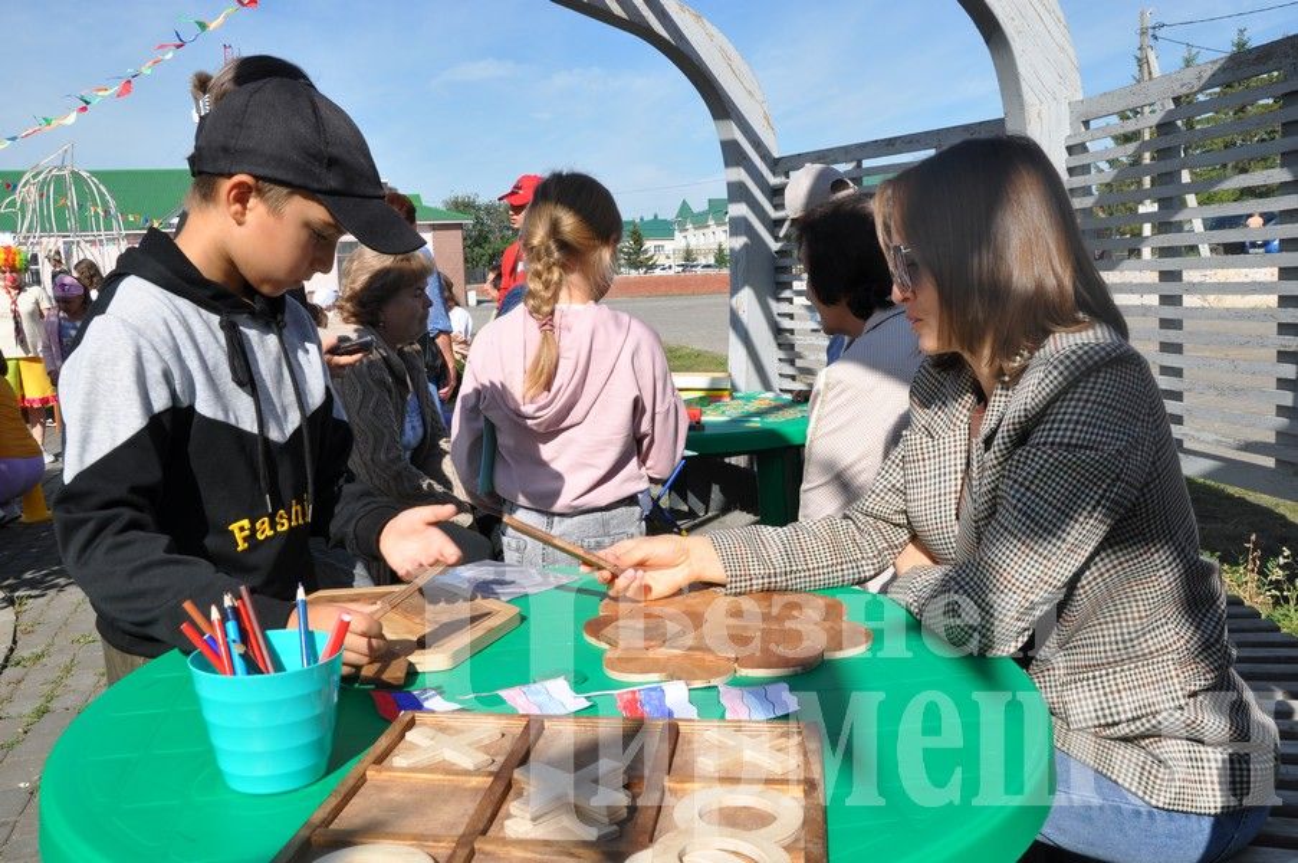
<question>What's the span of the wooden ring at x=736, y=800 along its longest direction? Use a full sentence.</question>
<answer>At full length, the wooden ring at x=736, y=800 measures close to 9 centimetres.</answer>
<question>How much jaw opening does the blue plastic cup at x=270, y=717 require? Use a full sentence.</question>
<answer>The real width of the blue plastic cup at x=270, y=717 is roughly 12 centimetres.</answer>
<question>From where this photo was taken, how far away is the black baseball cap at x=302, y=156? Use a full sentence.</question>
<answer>The scene depth at the black baseball cap at x=302, y=156 is 137 centimetres.</answer>
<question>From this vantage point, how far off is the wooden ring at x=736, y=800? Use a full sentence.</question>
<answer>The picture puts the wooden ring at x=736, y=800 at a depth of 106 centimetres.</answer>
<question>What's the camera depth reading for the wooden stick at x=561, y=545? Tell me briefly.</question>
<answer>The depth of the wooden stick at x=561, y=545 is 142 centimetres.</answer>
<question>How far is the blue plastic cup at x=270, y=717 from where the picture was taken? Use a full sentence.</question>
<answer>The blue plastic cup at x=270, y=717 has a depth from the camera of 107 centimetres.</answer>
